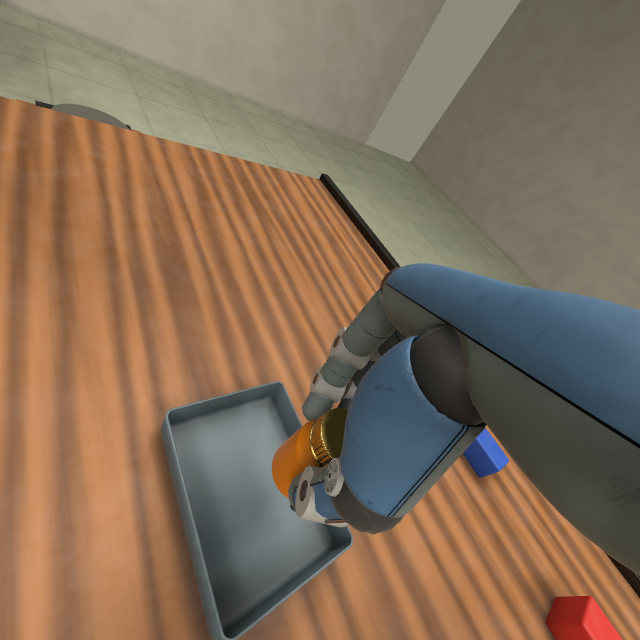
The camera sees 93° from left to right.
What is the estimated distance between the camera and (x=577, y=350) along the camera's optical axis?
0.07 metres

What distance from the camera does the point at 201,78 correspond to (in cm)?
363.8

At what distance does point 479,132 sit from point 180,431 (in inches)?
274.53

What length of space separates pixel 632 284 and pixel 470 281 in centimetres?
595.4

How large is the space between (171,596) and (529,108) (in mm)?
6910

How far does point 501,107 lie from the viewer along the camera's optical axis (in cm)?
523.1

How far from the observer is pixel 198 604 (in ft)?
0.98

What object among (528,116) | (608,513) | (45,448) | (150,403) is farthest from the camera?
(528,116)

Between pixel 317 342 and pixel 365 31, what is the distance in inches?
205.40

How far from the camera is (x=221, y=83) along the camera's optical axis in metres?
3.77

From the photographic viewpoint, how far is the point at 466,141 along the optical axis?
225.13 inches

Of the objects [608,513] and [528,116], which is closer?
[608,513]

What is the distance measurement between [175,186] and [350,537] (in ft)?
2.50

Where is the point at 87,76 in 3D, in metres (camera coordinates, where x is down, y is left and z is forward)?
(-2.017, 1.926, 2.517)

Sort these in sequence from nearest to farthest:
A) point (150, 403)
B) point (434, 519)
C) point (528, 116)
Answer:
point (150, 403), point (434, 519), point (528, 116)

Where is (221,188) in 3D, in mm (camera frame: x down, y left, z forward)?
(-343, 257, 794)

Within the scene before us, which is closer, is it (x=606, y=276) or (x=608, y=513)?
(x=608, y=513)

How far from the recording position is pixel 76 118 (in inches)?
27.24

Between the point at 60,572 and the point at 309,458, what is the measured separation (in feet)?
0.84

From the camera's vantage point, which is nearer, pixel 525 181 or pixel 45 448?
pixel 45 448

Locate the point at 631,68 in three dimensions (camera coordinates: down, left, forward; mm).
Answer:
(-3347, -4146, 4045)

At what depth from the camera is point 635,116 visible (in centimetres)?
405.8

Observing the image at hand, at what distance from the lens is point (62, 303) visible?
1.375 feet
